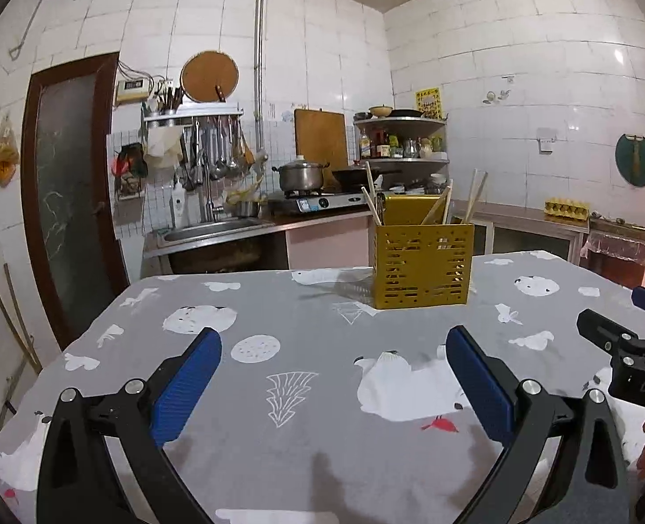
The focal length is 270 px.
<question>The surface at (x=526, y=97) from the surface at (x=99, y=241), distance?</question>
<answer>I get 2.84 m.</answer>
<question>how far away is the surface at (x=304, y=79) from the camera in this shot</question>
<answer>About 1.64 m from the camera.</answer>
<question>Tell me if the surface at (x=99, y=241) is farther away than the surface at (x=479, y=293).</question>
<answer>Yes</answer>
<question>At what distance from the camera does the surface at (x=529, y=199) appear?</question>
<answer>It's roughly 1.45 m from the lens.</answer>
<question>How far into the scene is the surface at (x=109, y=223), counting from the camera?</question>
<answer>Maybe 1.17 m.</answer>
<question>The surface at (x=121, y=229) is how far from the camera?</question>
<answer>It's about 1.22 m away.</answer>
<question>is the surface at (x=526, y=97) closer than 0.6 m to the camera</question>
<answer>No</answer>
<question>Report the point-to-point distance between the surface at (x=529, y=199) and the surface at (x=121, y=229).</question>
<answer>About 2.57 m, straight-line.</answer>
